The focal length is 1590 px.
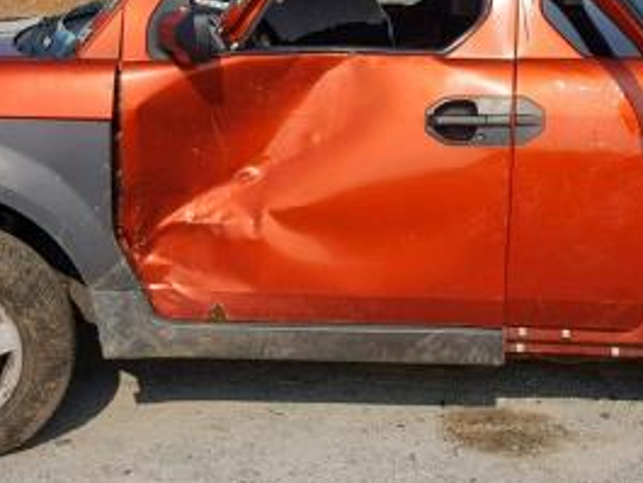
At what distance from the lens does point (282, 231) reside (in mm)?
4960

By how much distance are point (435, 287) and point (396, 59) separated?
0.73 meters

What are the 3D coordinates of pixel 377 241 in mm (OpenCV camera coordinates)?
(174, 0, 4953)

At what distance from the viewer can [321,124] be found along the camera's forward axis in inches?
192

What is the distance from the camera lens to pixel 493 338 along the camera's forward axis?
5039 mm

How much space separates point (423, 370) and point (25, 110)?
1.92 meters

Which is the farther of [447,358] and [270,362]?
[270,362]

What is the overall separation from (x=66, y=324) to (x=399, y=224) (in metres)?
1.09

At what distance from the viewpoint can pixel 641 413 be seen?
560cm

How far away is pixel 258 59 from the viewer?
4.89 meters

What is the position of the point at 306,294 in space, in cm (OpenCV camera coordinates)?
(-5, 17, 501)

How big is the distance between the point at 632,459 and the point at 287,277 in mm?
1279

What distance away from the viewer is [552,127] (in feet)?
15.9

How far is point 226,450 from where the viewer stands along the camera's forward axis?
17.2 feet

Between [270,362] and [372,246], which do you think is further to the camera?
[270,362]

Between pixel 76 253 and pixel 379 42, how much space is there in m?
1.17

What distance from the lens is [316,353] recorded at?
5.07 metres

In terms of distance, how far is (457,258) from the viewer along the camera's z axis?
4949 mm

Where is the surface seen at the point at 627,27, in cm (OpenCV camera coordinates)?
(93, -65, 478)

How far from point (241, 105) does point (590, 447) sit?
163cm

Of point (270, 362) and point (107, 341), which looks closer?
point (107, 341)
